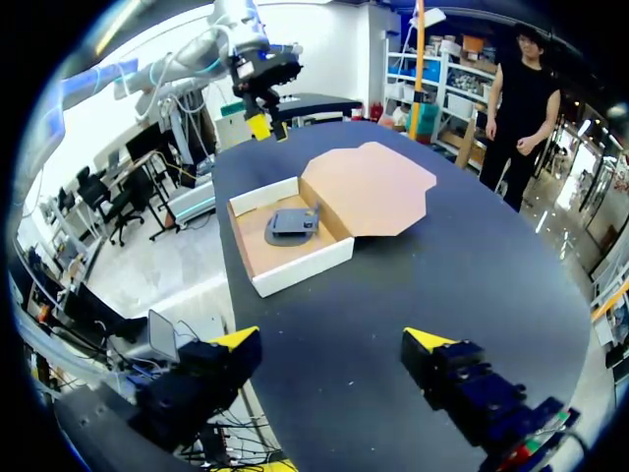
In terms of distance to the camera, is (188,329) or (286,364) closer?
(286,364)

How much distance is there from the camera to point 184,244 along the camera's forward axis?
1.414 metres

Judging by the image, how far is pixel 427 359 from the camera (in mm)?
70

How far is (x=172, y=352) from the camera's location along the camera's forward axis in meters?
0.726

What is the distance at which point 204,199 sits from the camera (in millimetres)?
1451

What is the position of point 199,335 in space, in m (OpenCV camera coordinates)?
(-0.668, 0.432, 0.846)

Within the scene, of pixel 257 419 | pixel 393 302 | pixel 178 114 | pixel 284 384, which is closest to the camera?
pixel 284 384

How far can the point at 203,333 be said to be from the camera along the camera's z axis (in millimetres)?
857

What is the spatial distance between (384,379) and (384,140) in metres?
0.736

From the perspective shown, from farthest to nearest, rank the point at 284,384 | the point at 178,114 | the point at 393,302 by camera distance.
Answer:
the point at 178,114
the point at 393,302
the point at 284,384

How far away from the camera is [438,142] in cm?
233.0

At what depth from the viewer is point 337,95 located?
278.6 centimetres

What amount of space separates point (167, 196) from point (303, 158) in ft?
7.344

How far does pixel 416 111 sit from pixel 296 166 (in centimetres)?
95.5

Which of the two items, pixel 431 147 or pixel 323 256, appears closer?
pixel 323 256

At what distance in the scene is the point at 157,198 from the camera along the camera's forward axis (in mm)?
2017

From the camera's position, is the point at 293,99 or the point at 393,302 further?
the point at 293,99

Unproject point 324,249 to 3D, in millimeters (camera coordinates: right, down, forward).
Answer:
(-5, -3, 265)

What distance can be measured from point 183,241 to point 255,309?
64.84 inches

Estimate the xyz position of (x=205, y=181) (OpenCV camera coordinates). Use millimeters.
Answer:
(-1013, -581, 1411)

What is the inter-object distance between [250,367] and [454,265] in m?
0.325

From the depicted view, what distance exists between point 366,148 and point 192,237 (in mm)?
1635

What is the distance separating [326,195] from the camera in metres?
0.338
